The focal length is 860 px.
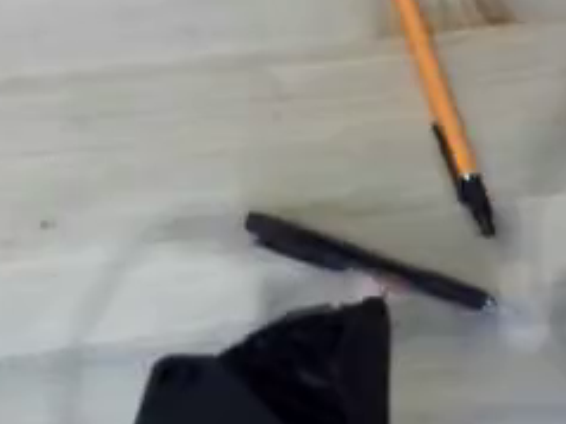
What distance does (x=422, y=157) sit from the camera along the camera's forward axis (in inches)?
17.44

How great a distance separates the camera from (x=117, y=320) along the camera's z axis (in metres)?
0.45

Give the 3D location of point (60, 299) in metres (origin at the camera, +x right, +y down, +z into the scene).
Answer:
(-0.110, 0.044, 0.448)

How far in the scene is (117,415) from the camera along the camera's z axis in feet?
1.45

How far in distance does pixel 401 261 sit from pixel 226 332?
0.10 m

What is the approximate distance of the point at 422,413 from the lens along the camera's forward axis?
43.5cm

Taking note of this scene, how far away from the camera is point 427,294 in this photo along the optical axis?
1.429 ft

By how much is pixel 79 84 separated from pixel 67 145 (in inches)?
1.24

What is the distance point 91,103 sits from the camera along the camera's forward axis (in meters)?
0.45

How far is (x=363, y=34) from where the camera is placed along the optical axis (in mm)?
448

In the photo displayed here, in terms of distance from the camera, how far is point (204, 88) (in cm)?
45.1

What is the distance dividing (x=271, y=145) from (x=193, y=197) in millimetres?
48

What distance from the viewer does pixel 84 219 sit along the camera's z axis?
0.45m

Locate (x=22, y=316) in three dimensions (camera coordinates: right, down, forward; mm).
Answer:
(-128, 53, 448)

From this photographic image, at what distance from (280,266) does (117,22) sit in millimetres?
148

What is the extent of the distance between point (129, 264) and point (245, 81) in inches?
4.31

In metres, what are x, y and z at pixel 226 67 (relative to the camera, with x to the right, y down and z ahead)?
(-0.028, -0.073, 0.451)

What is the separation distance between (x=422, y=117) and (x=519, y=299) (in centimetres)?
10.7
